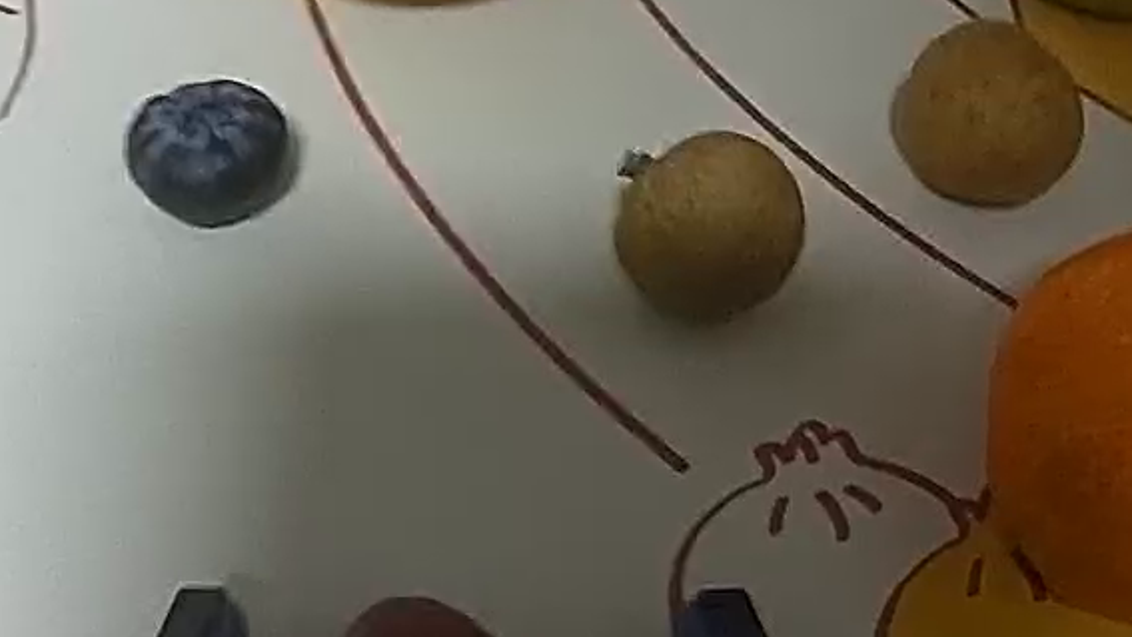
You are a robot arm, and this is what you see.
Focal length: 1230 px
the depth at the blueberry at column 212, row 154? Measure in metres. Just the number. 0.153
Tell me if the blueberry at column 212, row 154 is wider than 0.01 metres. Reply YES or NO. YES
